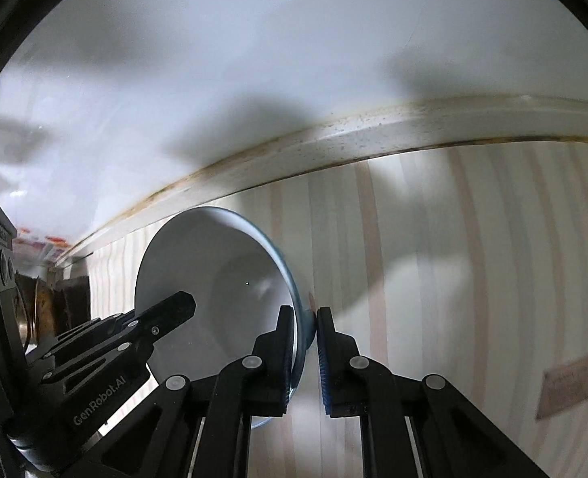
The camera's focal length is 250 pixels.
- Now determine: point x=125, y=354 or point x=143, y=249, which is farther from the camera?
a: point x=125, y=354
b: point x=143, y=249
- b
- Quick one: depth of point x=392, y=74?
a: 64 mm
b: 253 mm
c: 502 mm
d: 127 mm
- d
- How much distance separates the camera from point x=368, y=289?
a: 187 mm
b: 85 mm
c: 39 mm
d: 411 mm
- a
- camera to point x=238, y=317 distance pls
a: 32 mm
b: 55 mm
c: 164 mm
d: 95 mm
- c
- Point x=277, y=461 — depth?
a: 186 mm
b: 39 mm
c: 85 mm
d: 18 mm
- a
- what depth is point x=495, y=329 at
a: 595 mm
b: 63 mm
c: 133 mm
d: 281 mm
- c
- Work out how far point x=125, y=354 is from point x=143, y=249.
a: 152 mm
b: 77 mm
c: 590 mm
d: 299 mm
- d
